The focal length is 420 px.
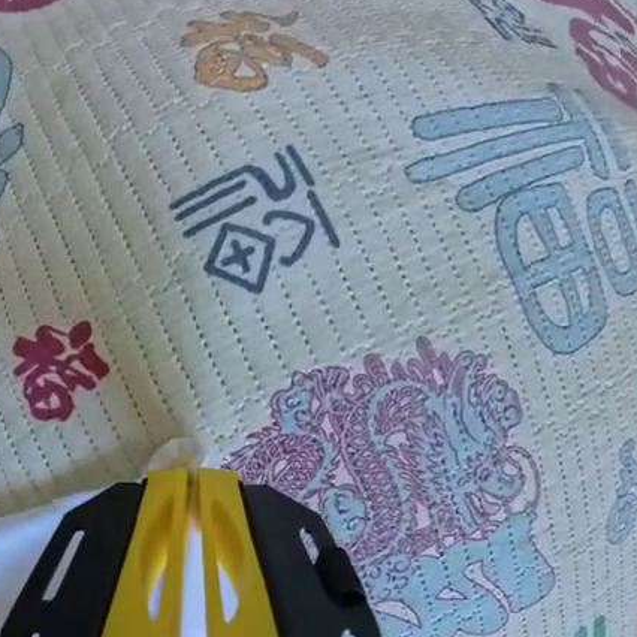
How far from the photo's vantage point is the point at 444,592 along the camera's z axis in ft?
0.508

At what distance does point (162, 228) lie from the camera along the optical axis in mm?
163

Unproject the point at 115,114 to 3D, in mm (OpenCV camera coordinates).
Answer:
(-80, -97, 172)

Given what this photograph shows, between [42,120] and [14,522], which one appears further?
[42,120]

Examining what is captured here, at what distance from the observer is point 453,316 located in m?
0.178

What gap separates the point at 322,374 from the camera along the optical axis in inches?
6.39

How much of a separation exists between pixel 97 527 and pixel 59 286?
113 millimetres

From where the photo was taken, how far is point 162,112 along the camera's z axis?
175 mm

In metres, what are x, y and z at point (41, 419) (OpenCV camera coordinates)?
(-0.108, 0.033, 0.138)

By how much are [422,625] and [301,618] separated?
0.126m

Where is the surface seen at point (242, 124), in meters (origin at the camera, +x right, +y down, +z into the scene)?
(-0.027, -0.085, 0.180)

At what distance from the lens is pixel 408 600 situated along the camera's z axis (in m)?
0.151

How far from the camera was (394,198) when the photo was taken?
184 millimetres

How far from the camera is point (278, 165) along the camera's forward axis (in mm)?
178

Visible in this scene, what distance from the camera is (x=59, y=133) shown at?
16.6cm

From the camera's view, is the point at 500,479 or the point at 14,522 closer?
the point at 14,522

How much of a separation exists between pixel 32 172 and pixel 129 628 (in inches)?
7.34

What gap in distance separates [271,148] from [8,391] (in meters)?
0.148

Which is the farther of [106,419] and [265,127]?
[265,127]

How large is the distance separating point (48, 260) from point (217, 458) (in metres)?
0.107

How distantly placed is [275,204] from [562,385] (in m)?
0.146
